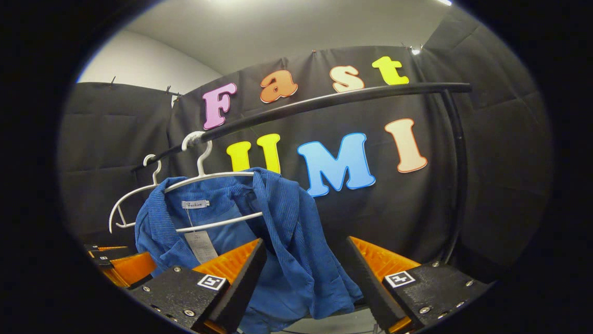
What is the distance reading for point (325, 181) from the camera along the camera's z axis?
0.851 meters

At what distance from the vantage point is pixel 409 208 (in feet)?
2.311

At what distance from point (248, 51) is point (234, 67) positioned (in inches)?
22.85

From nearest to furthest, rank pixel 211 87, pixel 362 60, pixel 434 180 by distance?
pixel 434 180 < pixel 362 60 < pixel 211 87

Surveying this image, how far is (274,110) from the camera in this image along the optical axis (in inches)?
8.46

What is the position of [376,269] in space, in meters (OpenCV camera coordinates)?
(0.051, 0.076, 0.080)

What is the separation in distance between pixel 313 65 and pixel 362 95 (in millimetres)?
920

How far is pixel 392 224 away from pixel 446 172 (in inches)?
17.33

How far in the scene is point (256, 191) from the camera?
0.274 meters

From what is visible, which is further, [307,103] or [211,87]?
[211,87]

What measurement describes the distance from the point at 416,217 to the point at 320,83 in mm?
1009

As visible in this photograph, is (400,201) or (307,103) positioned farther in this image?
(400,201)

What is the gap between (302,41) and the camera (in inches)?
80.08

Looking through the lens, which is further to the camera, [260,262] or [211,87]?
[211,87]

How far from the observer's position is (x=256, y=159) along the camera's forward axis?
2.966ft

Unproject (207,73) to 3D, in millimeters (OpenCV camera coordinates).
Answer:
(-1601, -1846, 2196)

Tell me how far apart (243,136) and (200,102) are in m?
0.539

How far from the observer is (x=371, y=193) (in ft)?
2.546

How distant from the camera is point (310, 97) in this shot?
33.62 inches

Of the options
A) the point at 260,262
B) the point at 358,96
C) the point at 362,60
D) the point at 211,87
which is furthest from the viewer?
the point at 211,87

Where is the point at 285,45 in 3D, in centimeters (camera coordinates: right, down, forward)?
(-23.0, -232.7, 209.7)

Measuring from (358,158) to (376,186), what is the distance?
187 mm

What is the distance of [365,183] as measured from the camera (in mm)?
794
